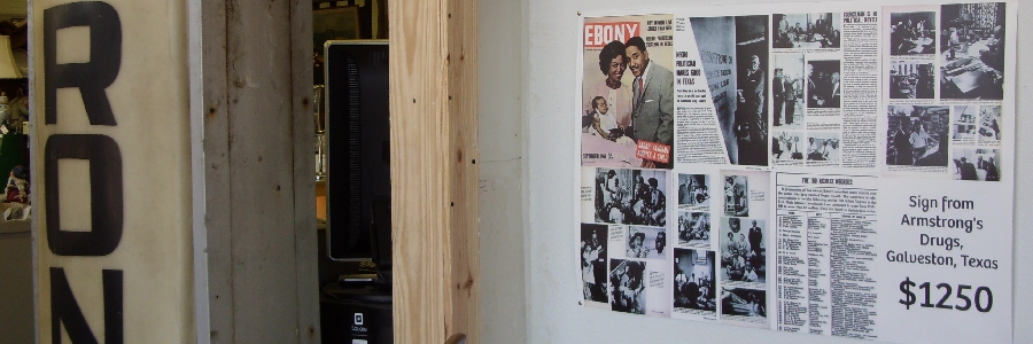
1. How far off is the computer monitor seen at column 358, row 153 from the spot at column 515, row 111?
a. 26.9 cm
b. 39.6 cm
a. 26.9 cm
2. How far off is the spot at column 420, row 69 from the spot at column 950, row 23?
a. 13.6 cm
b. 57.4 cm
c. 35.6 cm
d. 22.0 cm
b. 57.4 cm
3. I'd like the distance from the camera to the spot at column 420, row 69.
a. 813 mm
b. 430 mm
a. 813 mm
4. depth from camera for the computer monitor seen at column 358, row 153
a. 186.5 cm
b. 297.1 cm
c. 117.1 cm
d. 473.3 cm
c. 117.1 cm
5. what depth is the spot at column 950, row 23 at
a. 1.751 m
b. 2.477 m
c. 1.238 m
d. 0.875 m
d. 0.875 m
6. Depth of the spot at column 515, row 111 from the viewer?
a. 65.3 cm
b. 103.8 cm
b. 103.8 cm
